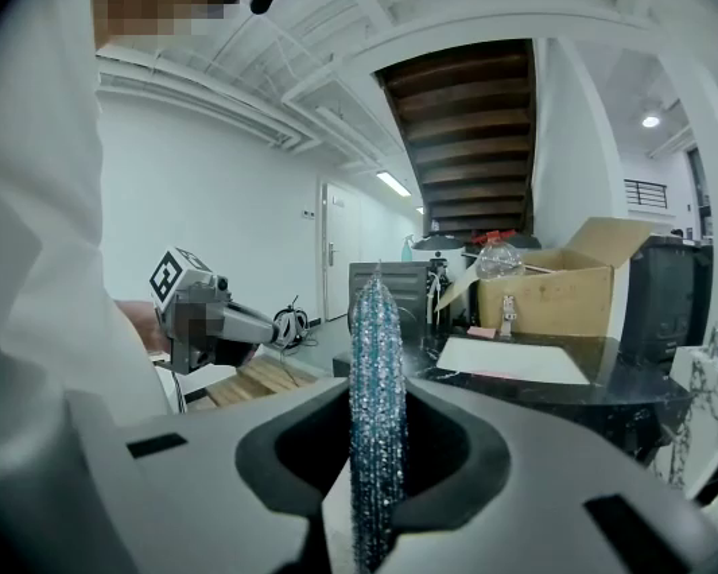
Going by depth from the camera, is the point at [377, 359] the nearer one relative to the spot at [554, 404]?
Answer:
yes
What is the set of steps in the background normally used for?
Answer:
Moving between floors.
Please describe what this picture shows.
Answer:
A gripper holds a glittery blue and silver object in a white-walled room, with a dark staircase overhead, an open cardboard box on a black table, and a person at the left with another gripper device.
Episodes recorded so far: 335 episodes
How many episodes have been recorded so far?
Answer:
335 episodes.
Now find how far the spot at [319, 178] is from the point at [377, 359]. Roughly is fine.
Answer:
307 centimetres
